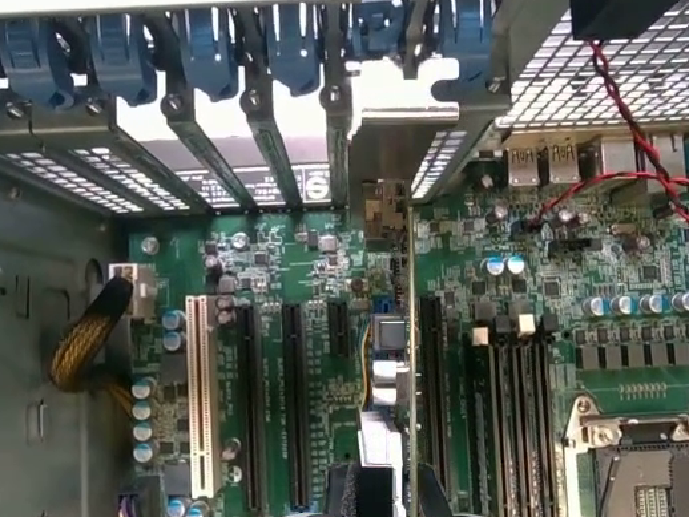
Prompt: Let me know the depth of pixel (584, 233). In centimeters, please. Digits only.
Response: 24.3

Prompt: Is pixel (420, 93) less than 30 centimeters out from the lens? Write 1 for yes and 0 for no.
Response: 1

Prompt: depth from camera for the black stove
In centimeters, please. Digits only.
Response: not visible

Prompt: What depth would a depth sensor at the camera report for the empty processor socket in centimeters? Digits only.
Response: 22.7

